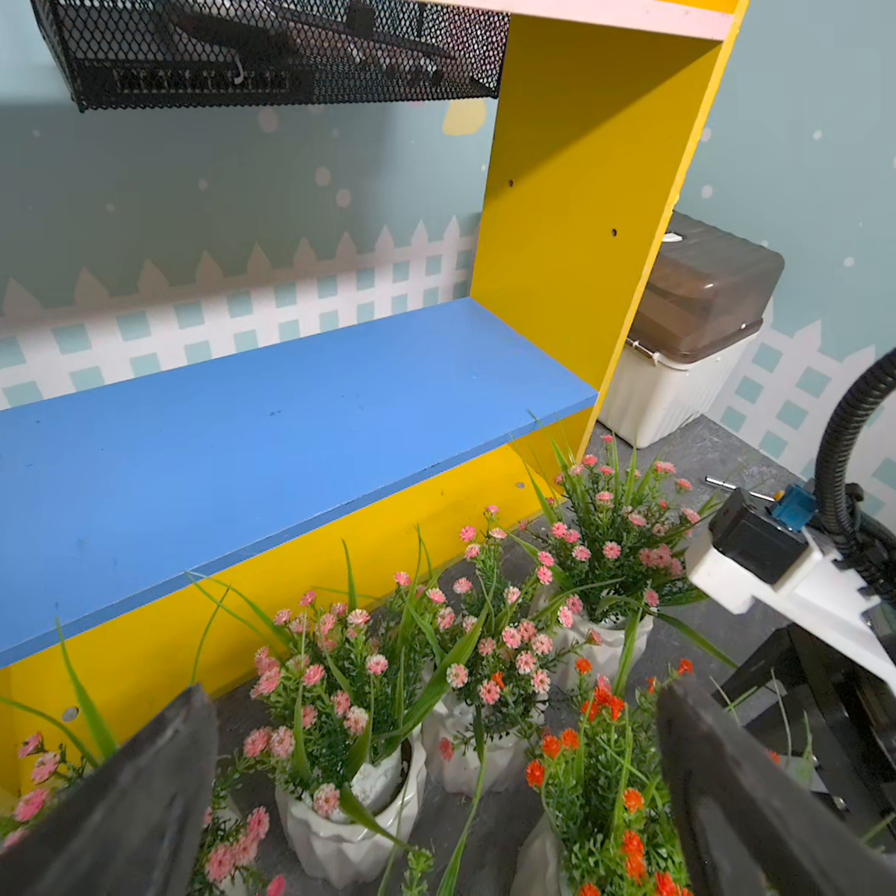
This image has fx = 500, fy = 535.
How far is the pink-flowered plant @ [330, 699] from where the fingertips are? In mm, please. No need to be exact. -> About 156 mm
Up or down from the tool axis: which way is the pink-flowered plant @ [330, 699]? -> Down
